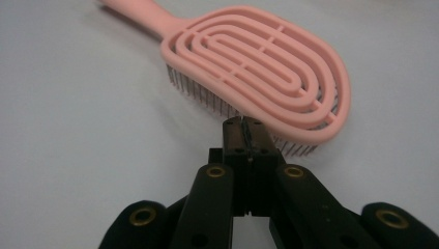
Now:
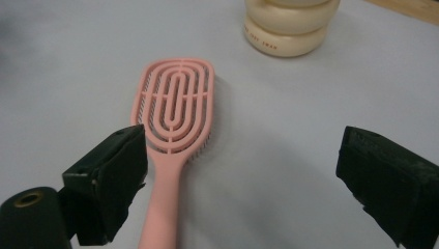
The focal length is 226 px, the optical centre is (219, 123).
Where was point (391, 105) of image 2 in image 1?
out of view
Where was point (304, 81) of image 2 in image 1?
[366, 10]
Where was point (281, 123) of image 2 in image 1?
[330, 40]
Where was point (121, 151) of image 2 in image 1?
on the gripper
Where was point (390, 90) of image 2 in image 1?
out of view
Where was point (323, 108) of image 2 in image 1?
[385, 36]
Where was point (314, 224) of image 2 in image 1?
[358, 140]
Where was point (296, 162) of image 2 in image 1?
hidden
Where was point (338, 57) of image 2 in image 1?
out of view
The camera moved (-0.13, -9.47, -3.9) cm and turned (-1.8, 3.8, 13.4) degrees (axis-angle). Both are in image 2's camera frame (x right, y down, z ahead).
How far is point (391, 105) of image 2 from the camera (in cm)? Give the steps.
In image 1: out of view, so can't triangulate
Depth by eye: about 23.6 cm
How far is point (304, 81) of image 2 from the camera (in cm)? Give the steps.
In image 1: (366, 10)
Lens distortion: small
Without the rotation = (366, 10) rotated by (1.8, -3.8, -13.4) degrees = (318, -24)
Disparity in y = -24 - 81 = -105 px
Pixels from centre = -24 - 123 = -147 px
Depth = (focal length * move down - pixels from centre * move ahead) / disparity = (226 * (-9.47) - (-147) * (-3.9)) / (-105) = (-2140.22 - 573.3) / (-105) = -2713.52 / (-105) = 25.8 cm
